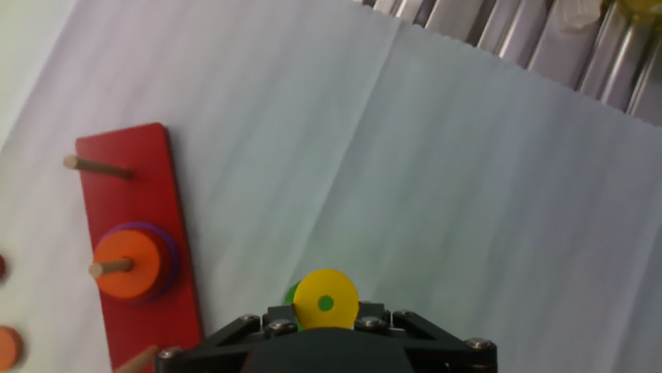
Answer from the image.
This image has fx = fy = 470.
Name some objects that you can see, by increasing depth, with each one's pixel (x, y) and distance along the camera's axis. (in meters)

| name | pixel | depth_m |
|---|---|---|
| orange disc | [148, 254] | 0.276 |
| purple disc | [170, 242] | 0.295 |
| orange disc | [10, 341] | 0.303 |
| red wooden peg board | [151, 196] | 0.305 |

